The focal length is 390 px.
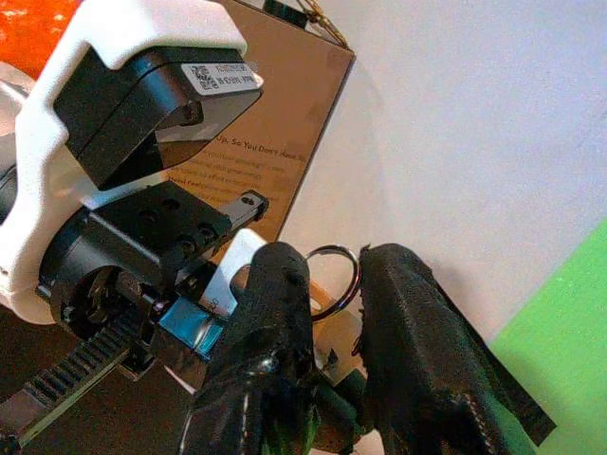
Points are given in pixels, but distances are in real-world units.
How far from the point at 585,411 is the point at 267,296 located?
22.0cm

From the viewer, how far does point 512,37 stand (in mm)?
280

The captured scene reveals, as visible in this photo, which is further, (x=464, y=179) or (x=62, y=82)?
(x=464, y=179)

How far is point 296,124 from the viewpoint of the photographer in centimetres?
48.3

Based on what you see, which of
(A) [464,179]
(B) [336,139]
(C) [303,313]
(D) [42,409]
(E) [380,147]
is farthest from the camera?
(B) [336,139]

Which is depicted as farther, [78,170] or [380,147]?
[380,147]

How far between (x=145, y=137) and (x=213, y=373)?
0.168 feet

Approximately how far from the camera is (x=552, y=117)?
24.3cm

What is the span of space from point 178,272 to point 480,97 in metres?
0.28

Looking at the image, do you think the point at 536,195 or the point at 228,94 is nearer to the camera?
the point at 228,94

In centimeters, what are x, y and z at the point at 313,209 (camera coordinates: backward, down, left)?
(-49.7, -1.6, -1.5)

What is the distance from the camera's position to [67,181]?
0.10m

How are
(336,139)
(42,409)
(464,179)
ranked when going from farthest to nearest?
(336,139), (464,179), (42,409)

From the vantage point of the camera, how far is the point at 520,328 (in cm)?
23.8

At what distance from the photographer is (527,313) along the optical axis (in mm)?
236

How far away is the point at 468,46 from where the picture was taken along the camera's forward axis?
1.035ft

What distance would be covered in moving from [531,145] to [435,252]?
0.343ft

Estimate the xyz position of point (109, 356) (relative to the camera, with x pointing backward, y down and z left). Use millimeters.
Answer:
(-109, 39, 55)

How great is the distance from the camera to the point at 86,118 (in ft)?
0.28

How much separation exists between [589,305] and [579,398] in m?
0.05

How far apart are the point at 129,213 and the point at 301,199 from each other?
418 millimetres

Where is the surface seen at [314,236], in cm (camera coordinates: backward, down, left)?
(-48.4, 1.8, -1.6)

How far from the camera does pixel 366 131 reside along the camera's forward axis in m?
0.42
